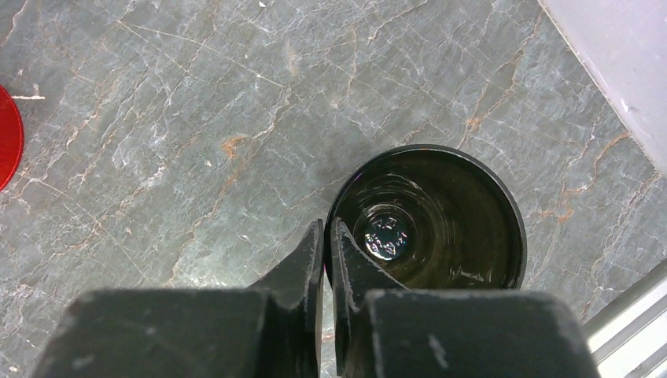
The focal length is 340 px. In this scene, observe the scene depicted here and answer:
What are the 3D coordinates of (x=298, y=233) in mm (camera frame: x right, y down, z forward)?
(-24, 31, 247)

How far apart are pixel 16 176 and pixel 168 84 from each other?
0.122 metres

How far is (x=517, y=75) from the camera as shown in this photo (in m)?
0.262

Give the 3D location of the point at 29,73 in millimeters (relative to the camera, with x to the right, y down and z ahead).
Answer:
(-213, -82, 237)

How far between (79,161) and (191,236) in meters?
0.095

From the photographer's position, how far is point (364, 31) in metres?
0.255

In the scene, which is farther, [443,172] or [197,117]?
[197,117]

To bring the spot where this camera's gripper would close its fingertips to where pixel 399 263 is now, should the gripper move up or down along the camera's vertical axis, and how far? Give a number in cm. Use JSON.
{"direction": "down", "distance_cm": 2.9}

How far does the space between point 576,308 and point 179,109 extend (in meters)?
0.333

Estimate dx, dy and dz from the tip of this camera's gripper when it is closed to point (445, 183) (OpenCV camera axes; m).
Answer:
(0.061, -0.020, 0.029)

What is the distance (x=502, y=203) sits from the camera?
0.531 ft

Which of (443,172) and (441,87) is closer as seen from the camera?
(443,172)

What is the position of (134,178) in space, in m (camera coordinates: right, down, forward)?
(-0.140, -0.008, 0.240)

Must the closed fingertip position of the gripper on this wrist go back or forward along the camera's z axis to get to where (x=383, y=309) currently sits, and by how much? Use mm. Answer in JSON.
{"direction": "back", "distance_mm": 117}

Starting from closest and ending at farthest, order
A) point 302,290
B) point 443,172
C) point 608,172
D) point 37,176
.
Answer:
point 302,290, point 443,172, point 37,176, point 608,172

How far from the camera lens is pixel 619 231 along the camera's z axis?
264 millimetres

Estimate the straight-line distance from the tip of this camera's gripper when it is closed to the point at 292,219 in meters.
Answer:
0.101

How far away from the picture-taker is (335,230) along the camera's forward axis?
129 mm

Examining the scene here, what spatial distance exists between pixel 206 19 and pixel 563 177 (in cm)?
29.6

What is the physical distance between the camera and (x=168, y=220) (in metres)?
0.241

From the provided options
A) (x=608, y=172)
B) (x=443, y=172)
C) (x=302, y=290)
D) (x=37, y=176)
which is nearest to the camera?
(x=302, y=290)

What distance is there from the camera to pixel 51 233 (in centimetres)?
23.5

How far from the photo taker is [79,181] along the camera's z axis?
237 millimetres

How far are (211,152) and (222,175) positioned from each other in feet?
0.061

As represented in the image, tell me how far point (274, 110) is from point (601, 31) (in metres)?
0.261

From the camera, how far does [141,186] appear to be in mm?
240

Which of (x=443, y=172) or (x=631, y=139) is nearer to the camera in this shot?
(x=443, y=172)
